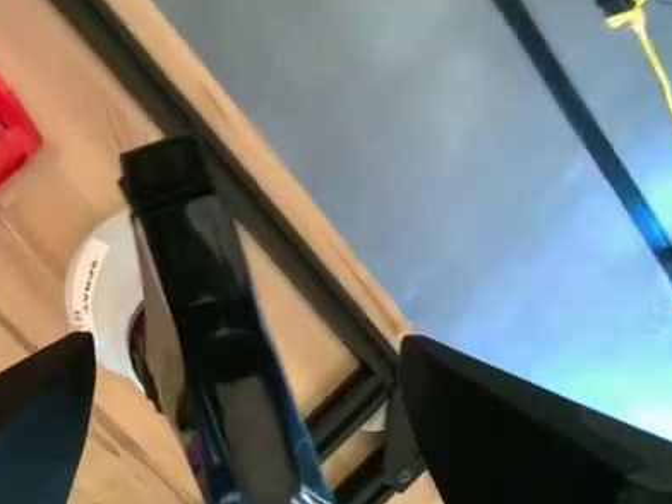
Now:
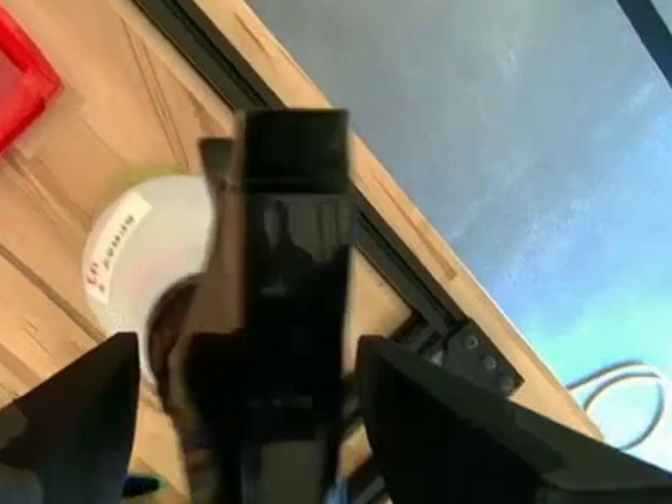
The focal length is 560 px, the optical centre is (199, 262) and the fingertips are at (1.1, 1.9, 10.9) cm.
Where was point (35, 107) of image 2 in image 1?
[16, 160]
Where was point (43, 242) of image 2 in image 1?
[15, 286]
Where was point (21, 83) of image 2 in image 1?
[4, 138]
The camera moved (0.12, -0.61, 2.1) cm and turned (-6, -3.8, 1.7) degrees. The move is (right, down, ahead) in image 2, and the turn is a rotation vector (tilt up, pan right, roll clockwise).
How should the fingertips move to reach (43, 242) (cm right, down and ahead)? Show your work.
In image 1: (15, 286)
Lens distortion: small
Corrected for the turn = (15, 286) rotated by (6, 3.8, -1.7) degrees = (55, 232)
Shift in x = 55 - 43 = 12 px
Pixels from centre = 55 - 199 = -144 px
Depth = (focal length * move right - pixels from centre * move ahead) / shift = (560 * 0.12 - (-144) * 2.1) / 12 = (67.2 - (-302.4)) / 12 = 369.6 / 12 = 30.8 cm
Right of the camera = (x - centre x) * depth / focal length = (43 - 199) * 30.8 / 560 = -8.6 cm
Down from the camera = (y - centre y) * depth / focal length = (242 - 262) * 30.8 / 560 = -1.1 cm
Offset = (right, down, depth) - fingertips = (-8.6, -1.1, 30.8) - (1.1, 1.9, 10.9) = (-9.7, -3.0, 19.9) cm
Would the fingertips close on that exact spot? no
